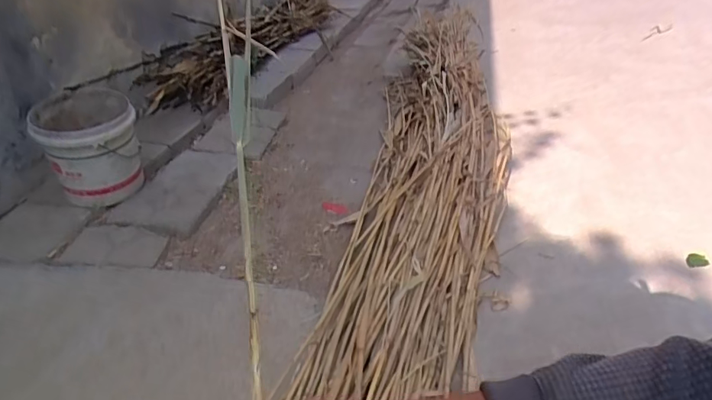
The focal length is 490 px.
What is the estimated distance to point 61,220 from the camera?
1.392 m

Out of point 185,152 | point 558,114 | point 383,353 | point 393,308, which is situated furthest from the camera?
point 558,114

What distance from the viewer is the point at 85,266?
1244 millimetres

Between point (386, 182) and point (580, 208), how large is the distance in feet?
1.943

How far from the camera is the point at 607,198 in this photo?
148.1 cm

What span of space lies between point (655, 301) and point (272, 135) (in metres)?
1.399

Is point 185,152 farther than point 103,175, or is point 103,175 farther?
point 185,152

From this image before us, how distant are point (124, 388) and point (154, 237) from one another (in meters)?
0.476

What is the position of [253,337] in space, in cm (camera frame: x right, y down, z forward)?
(-7.2, 9.6, 33.9)

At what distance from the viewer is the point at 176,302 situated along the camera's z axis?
1151mm

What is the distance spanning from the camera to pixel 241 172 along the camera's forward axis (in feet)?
1.424

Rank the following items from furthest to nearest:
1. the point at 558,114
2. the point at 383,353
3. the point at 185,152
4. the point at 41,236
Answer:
the point at 558,114, the point at 185,152, the point at 41,236, the point at 383,353

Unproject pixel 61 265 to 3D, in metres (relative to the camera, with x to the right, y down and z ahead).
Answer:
(-0.756, 0.168, 1.249)

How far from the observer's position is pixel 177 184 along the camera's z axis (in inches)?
60.10

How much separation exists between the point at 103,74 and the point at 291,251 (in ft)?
3.431

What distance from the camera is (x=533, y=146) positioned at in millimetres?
1806

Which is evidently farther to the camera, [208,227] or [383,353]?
[208,227]

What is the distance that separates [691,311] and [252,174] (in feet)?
4.387

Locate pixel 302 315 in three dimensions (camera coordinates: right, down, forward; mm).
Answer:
(-122, 267, 1121)

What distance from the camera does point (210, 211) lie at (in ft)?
4.959

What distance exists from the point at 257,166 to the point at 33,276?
0.800 metres

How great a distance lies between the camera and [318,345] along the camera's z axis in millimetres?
977

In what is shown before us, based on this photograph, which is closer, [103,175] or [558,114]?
[103,175]
